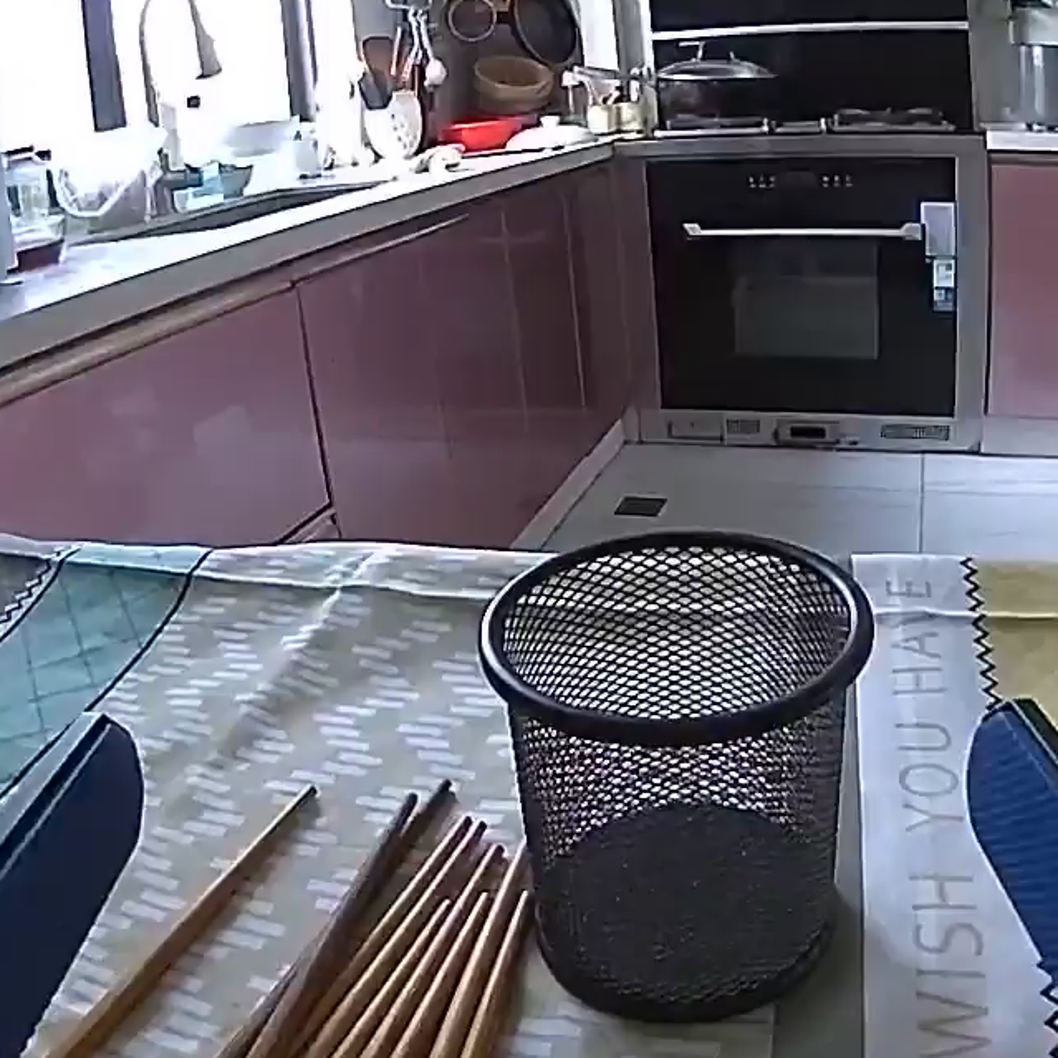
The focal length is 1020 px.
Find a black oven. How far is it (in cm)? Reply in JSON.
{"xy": [803, 283], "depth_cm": 237.3}
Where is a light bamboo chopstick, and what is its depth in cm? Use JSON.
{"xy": [288, 1022], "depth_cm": 21.9}
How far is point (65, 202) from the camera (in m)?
1.47
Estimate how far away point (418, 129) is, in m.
2.44
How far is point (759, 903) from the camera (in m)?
0.21
